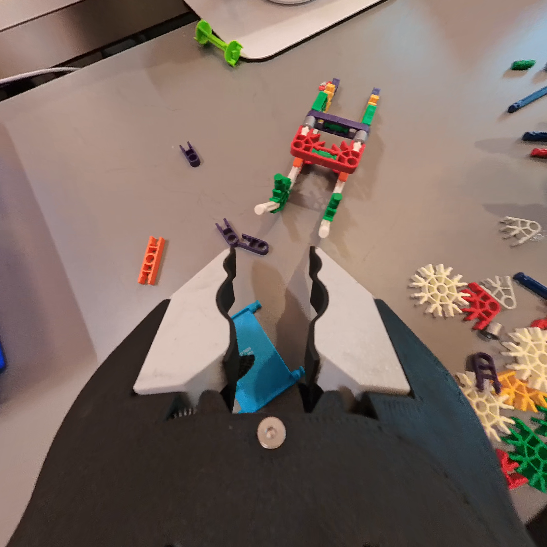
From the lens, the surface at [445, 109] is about twenty-one centimetres away.
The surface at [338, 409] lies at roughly six centimetres from the camera.
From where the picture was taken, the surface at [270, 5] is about twenty-six centimetres away.
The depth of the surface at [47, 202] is twenty centimetres.
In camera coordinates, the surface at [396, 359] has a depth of seven centimetres.
